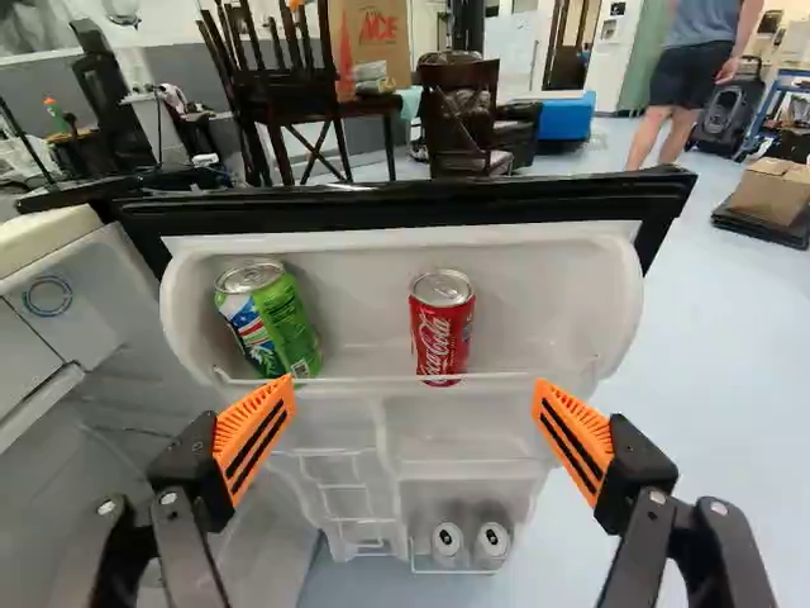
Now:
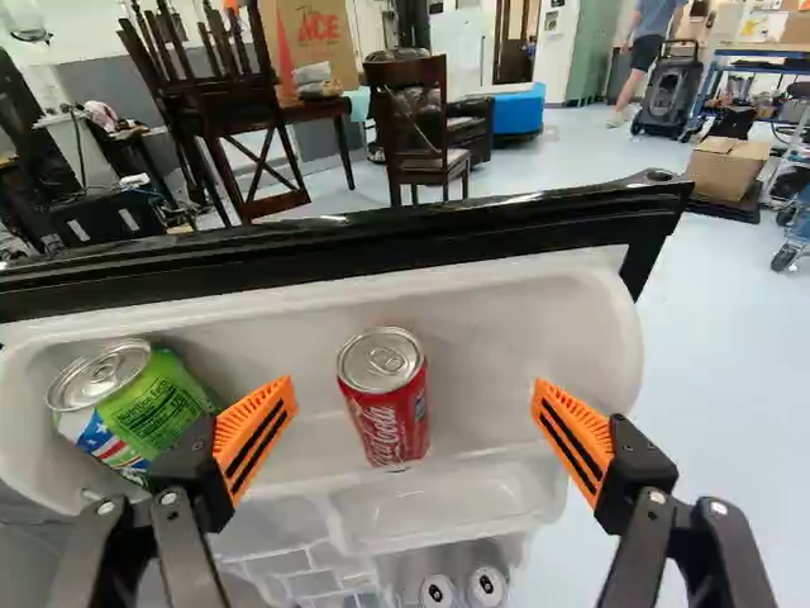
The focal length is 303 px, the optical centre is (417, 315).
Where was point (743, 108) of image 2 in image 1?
[804, 130]
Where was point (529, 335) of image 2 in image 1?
[556, 292]
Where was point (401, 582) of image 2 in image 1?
[416, 526]
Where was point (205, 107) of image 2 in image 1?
[271, 96]
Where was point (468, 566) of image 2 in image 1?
[477, 521]
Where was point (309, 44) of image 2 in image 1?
[369, 44]
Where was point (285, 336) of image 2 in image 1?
[369, 270]
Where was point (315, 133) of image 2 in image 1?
[364, 128]
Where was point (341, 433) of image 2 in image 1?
[396, 358]
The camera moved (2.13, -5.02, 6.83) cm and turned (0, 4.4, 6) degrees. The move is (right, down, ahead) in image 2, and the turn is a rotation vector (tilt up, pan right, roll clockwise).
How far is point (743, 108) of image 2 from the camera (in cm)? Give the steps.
Match in image 1: (804, 130)
Lens distortion: too large to triangulate
Depth: about 271.6 cm
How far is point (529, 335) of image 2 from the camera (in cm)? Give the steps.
Match in image 1: (556, 292)
Lens distortion: small
Corrected for the turn = (556, 292) rotated by (0, -4.4, -6) degrees = (526, 280)
Parallax in y = 280 - 335 = -55 px
Pixels from centre = 280 - 315 = -35 px
Depth = (focal length * move down - pixels from centre * move ahead) / parallax = (303 * (-5.02) - (-35) * 6.83) / (-55) = (-1521.06 - (-239.05)) / (-55) = -1282.01 / (-55) = 23.3 cm
